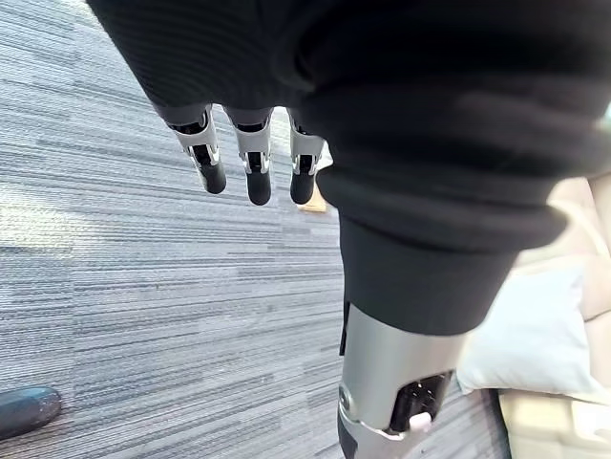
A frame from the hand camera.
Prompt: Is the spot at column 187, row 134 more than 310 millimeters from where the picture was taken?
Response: Nope.

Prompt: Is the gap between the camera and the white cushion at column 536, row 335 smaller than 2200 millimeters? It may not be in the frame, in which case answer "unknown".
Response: Yep.

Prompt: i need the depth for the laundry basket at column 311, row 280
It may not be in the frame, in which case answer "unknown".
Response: unknown

